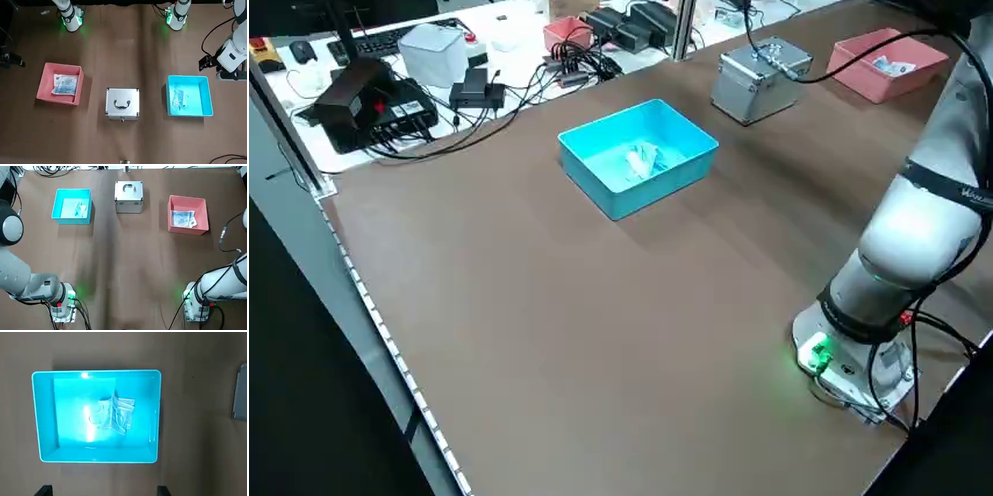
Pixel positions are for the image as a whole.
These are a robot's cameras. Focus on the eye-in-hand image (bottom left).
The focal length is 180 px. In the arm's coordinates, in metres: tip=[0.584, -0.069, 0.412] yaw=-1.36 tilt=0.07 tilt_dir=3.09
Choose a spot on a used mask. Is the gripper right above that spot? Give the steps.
Used mask: at (117, 413)
Spot straight below the gripper: (117, 423)
Offset right in the picture ~ 0.001 m
Offset up in the picture ~ 0.032 m
Picture right, in the arm's axes = (cos(yaw), sin(yaw)) = (cos(-1.36), sin(-1.36)) = (0.209, -0.978)
Picture up, in the arm's axes = (-sin(yaw), cos(yaw)) = (0.978, 0.209)
Move = offset right * picture right + offset up * picture up = 0.001 * (0.209, -0.978) + 0.032 * (0.978, 0.209) = (0.032, 0.006) m
New position = tip + move = (0.584, -0.069) + (0.032, 0.006) = (0.616, -0.063) m
Length of the move = sqrt(0.032**2 + 0.006**2) = 0.033 m
Lined up (within 0.02 m)? 0.033 >= 0.02, so no
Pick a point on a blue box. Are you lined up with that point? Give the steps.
Blue box: at (101, 460)
Spot straight below the gripper: (117, 423)
Offset right in the picture ~ -0.040 m
Offset up in the picture ~ -0.092 m
Picture right, in the arm's axes = (cos(yaw), sin(yaw)) = (cos(-1.36), sin(-1.36)) = (0.209, -0.978)
Picture up, in the arm's axes = (-sin(yaw), cos(yaw)) = (0.978, 0.209)
Move = offset right * picture right + offset up * picture up = -0.040 * (0.209, -0.978) + (-0.092) * (0.978, 0.209) = (-0.098, 0.020) m
New position = tip + move = (0.584, -0.069) + (-0.098, 0.020) = (0.486, -0.049) m
Length of the move = sqrt((-0.098)**2 + 0.020**2) = 0.100 m
Lined up (within 0.02 m)? 0.100 >= 0.02, so no
